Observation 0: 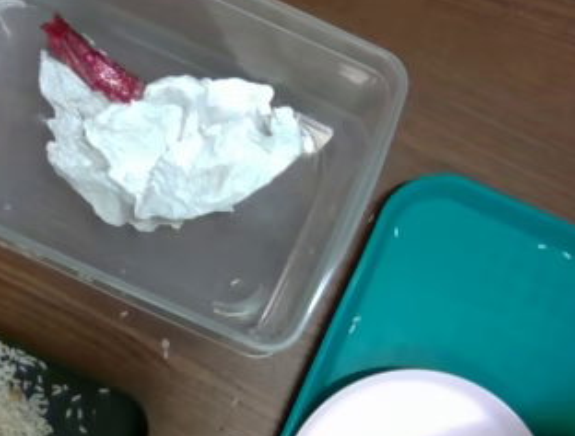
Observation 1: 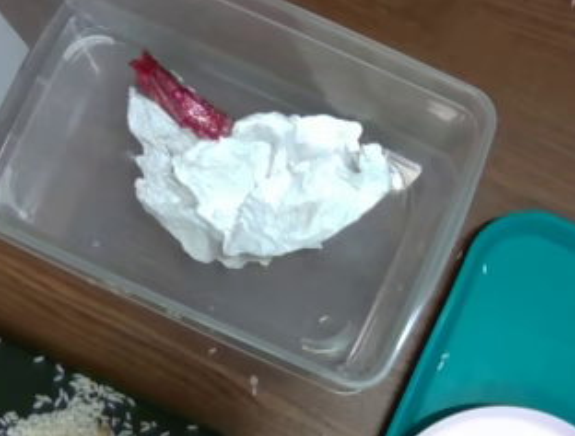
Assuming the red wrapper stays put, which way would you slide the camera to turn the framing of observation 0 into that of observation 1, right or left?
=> left
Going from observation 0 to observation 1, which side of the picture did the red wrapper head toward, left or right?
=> right
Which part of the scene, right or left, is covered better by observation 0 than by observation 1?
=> right
